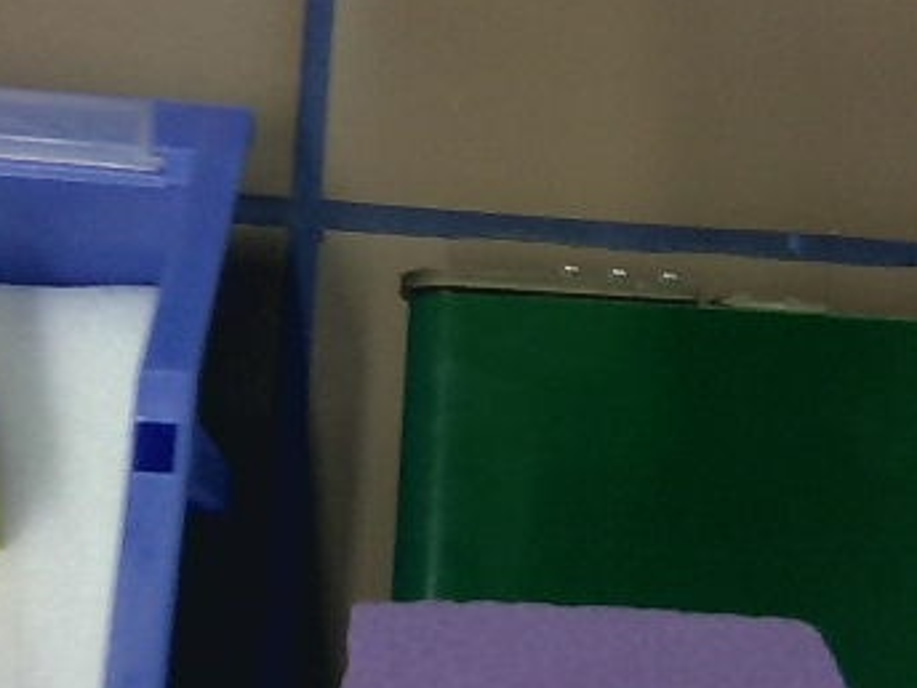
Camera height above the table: 15.5 inches
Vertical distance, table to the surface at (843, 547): 2.8 inches
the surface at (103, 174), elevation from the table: 2.5 inches
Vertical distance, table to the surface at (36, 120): 2.3 inches
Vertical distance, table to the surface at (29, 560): 1.3 inches
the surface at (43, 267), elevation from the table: 1.3 inches
